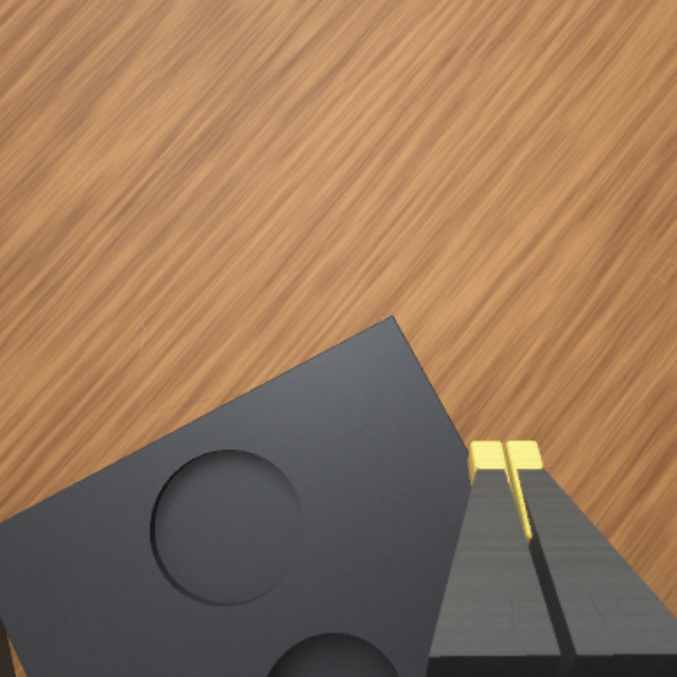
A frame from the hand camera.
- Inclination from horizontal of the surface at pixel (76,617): 0 deg
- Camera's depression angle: 81 deg
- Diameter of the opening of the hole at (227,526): 4cm
